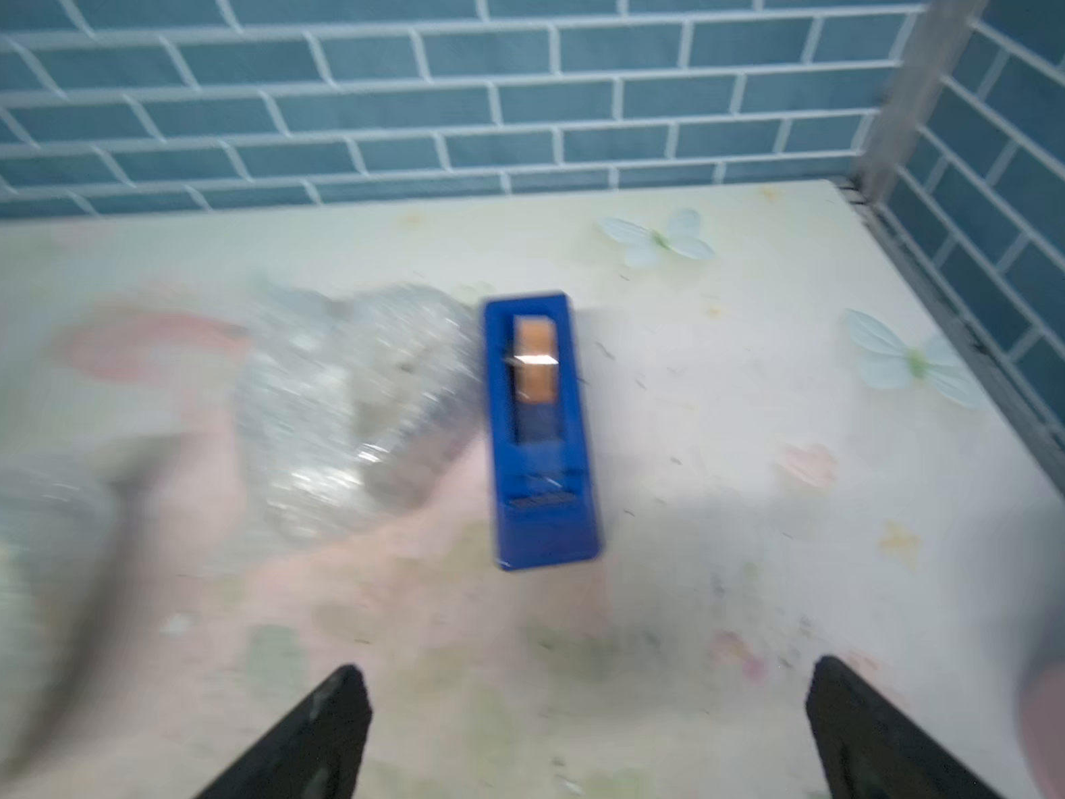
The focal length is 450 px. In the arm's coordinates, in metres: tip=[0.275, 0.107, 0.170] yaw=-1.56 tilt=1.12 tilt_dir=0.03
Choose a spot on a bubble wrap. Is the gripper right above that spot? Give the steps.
Bubble wrap: pixel (360, 395)
Where the gripper would land: (585, 740)
Offset right in the picture ≈ -0.124 m
Offset up in the picture ≈ 0.146 m
Picture right, in the arm's axes = (cos(yaw), sin(yaw)) = (cos(-1.56), sin(-1.56)) = (0.011, -1.000)
Picture up, in the arm's axes = (-sin(yaw), cos(yaw)) = (1.000, 0.011)
Move = offset right * picture right + offset up * picture up = -0.124 * (0.011, -1.000) + 0.146 * (1.000, 0.011) = (0.145, 0.126) m
Goal = tip + move = (0.275, 0.107) + (0.145, 0.126) = (0.420, 0.233) m
Length of the move = sqrt(0.145^2 + 0.126^2) = 0.192 m
Lined up (within 0.02 m)? 0.192 >= 0.02, so no
